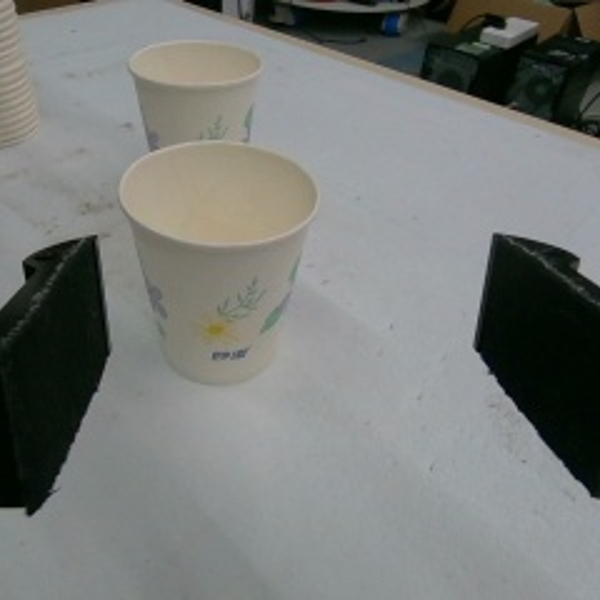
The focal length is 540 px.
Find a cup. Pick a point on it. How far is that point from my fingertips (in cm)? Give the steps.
Where the fingertips would meet: pixel (292, 341), depth ≈ 11.2 cm
Cup: pixel (218, 196), depth ≈ 22.9 cm
Ahead = object depth - fingertip depth = 22.9 - 11.2 = 11.7 cm
Right of the fingertips ≈ -2.2 cm
Down from the fingertips ≈ -5.2 cm
Total distance = √(ahead² + right² + down²) = √(11.7² + (-2.2)² + (-5.2)²) = 13.0 cm
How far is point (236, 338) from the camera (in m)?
0.210
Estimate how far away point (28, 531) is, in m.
0.181
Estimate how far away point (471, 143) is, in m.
0.406
